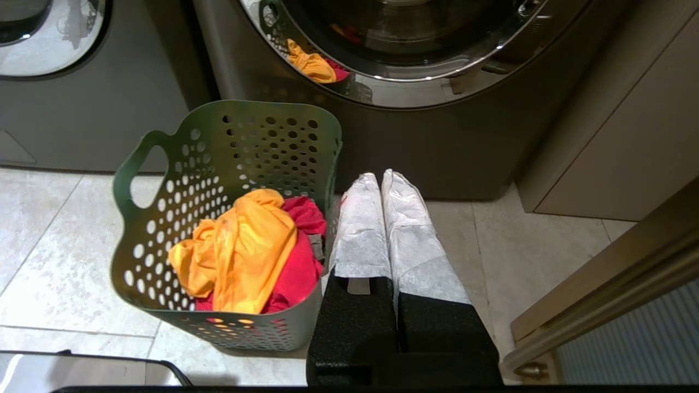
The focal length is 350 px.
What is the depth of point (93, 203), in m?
0.849
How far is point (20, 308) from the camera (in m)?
0.691
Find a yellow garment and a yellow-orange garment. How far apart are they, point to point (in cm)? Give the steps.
Yellow garment: at (309, 63), depth ≈ 60.5 cm
Yellow-orange garment: at (229, 261), depth ≈ 60.6 cm
Offset across the image ≈ 36.7 cm
Depth offset = 60.6 - 60.5 = 0.1 cm
Total distance = √(offset across the image² + depth offset²) = √(36.7² + 0.1²) = 36.7 cm
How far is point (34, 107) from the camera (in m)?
0.721
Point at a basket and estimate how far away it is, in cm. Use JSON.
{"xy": [246, 145], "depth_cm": 70.9}
